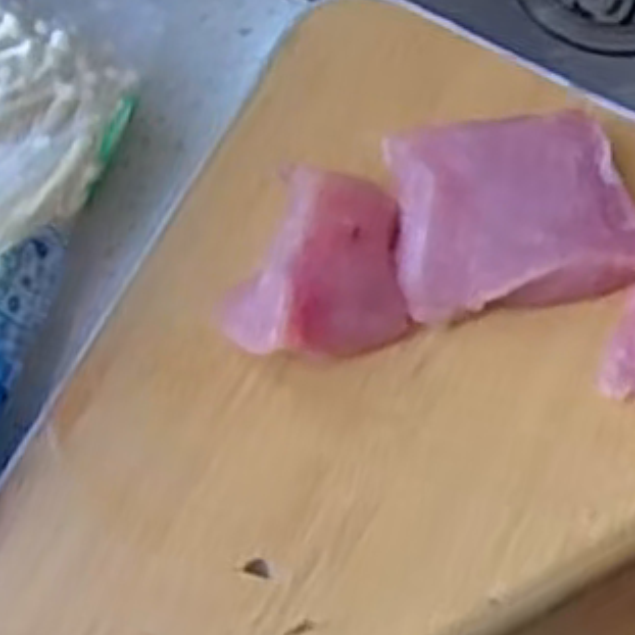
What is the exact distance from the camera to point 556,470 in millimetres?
390

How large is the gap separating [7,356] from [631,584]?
179 mm

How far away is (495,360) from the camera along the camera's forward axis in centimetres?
39.7

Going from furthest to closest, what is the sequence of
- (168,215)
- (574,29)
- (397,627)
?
1. (574,29)
2. (168,215)
3. (397,627)

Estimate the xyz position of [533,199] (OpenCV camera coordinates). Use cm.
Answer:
(6.0, -3.3, 39.1)

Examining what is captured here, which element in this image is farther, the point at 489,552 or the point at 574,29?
the point at 574,29

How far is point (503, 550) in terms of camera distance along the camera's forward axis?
385 millimetres

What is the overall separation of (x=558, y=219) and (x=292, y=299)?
78 millimetres

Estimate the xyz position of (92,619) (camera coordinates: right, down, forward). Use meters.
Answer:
(-0.060, 0.081, 0.380)

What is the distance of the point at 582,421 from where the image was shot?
1.286 feet

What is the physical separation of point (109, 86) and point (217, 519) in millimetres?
127

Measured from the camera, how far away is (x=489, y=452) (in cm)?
39.2

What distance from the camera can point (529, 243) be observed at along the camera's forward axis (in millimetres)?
387

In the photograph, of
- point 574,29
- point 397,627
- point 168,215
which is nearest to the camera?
point 397,627

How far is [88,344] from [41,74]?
0.258 feet

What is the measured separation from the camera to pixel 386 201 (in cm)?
40.1

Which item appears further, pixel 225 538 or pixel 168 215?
pixel 168 215

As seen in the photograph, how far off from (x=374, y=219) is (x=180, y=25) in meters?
0.097

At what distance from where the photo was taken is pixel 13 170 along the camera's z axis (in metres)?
0.387

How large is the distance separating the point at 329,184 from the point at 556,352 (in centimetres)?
7.9

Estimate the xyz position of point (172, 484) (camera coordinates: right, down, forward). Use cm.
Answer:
(-4.0, 4.6, 39.1)

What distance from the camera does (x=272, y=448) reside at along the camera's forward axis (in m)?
0.394
